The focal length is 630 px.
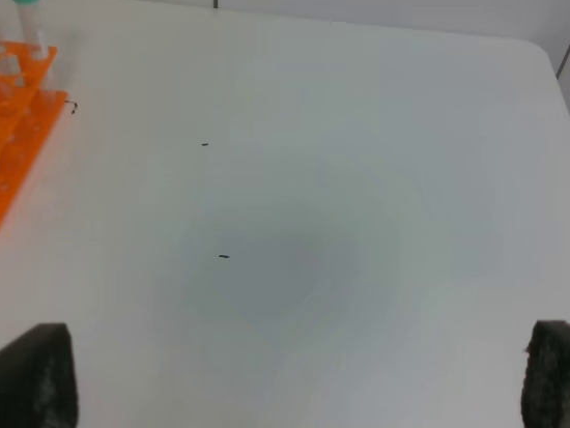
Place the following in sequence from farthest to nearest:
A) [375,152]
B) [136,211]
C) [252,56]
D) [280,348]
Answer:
[252,56], [375,152], [136,211], [280,348]

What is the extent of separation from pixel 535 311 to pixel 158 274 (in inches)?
10.76

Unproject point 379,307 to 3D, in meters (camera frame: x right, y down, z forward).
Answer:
(0.068, 0.067, 0.453)

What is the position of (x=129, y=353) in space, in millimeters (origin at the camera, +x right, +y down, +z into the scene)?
(-102, 91, 416)

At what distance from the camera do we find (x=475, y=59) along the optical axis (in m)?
0.664

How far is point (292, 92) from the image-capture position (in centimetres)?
60.7

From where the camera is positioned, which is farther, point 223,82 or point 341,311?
point 223,82

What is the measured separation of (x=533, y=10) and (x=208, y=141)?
1.261ft

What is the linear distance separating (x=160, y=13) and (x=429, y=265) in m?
0.405

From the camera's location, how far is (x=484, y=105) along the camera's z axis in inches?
24.19

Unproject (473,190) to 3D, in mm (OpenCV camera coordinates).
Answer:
(159, -20, 537)

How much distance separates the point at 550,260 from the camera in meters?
0.492

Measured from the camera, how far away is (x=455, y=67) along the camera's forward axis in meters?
0.651

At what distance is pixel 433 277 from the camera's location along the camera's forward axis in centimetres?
47.3

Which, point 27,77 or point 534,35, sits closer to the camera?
point 27,77

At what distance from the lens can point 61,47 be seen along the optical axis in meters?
0.629

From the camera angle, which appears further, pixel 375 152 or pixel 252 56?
pixel 252 56

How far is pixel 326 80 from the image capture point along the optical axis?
2.045ft

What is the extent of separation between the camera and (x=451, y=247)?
19.45 inches

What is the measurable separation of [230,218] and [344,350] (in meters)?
0.140

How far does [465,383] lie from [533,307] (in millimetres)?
87

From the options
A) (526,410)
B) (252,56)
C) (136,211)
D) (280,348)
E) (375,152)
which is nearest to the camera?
(526,410)

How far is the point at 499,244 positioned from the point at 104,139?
33.9 centimetres
